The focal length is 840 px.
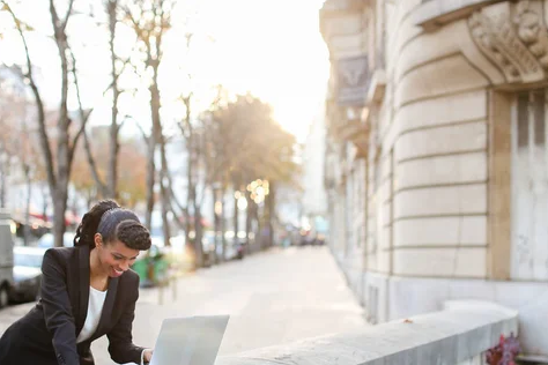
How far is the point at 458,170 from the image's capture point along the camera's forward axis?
1133cm

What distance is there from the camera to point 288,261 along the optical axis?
5048 centimetres

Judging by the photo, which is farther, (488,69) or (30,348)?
(488,69)

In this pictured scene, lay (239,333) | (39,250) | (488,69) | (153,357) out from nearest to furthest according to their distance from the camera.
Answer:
(153,357)
(488,69)
(239,333)
(39,250)

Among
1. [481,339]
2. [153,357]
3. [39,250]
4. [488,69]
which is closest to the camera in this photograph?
[153,357]

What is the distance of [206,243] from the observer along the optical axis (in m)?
62.1

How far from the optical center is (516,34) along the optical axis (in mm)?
10047

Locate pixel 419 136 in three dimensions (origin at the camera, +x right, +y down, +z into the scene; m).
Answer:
(2.05, -0.64, 11.89)

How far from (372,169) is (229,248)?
38.2m

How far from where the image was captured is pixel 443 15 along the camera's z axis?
35.6 ft

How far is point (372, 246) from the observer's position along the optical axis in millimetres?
18419

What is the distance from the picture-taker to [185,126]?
130 ft

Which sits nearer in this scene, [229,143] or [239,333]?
[239,333]

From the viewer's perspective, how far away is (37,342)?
13.4ft

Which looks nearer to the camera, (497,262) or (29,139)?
(497,262)

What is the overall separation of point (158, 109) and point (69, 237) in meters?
16.3

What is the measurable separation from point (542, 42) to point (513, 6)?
542mm

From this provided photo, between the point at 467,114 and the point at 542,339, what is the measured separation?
3116 mm

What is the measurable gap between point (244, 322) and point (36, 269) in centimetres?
899

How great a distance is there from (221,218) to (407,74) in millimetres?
37574

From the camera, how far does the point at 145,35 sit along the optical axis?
22025 mm

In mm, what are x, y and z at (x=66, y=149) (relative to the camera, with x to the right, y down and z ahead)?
(-4588, -729, 18436)

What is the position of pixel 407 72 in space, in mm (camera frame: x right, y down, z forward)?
(1930, -1596, 12188)
